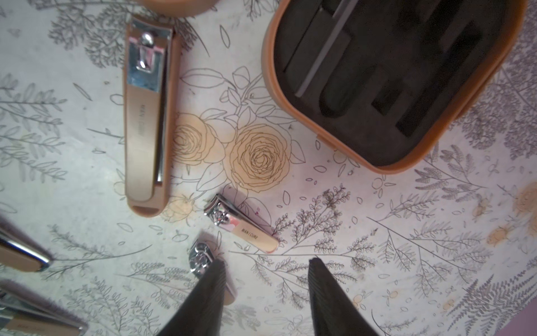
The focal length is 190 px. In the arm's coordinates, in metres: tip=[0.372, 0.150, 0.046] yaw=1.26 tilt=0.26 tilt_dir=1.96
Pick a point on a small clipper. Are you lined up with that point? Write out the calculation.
Small clipper: at (241, 229)
Where the gripper would land: (257, 236)
Gap right in the picture ≈ -0.011 m
Gap up in the picture ≈ 0.007 m
Picture right, in the arm's axes = (cos(yaw), sin(yaw)) = (cos(1.26), sin(1.26)) = (0.306, 0.952)
Picture up, in the arm's axes = (-sin(yaw), cos(yaw)) = (-0.952, 0.306)
Move = gap right × picture right + gap up × picture up = -0.011 × (0.306, 0.952) + 0.007 × (-0.952, 0.306) = (-0.010, -0.008) m
New position = tip + move = (0.372, 0.150) + (-0.010, -0.008) = (0.362, 0.142) m
Distance to move = √((-0.010)² + (-0.008)²) = 0.013 m
Lined up (within 0.02 m)? 0.013 < 0.02, so yes
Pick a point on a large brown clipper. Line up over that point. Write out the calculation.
Large brown clipper: at (147, 116)
Where the gripper would land: (257, 236)
Gap right in the picture ≈ -0.050 m
Gap up in the picture ≈ 0.071 m
Picture right, in the arm's axes = (cos(yaw), sin(yaw)) = (cos(1.26), sin(1.26)) = (0.306, 0.952)
Picture up, in the arm's axes = (-sin(yaw), cos(yaw)) = (-0.952, 0.306)
Move = gap right × picture right + gap up × picture up = -0.050 × (0.306, 0.952) + 0.071 × (-0.952, 0.306) = (-0.083, -0.026) m
New position = tip + move = (0.372, 0.150) + (-0.083, -0.026) = (0.289, 0.124) m
Distance to move = √((-0.083)² + (-0.026)²) = 0.087 m
Lined up to begin with (within 0.02 m)? 0.087 ≥ 0.02, so no
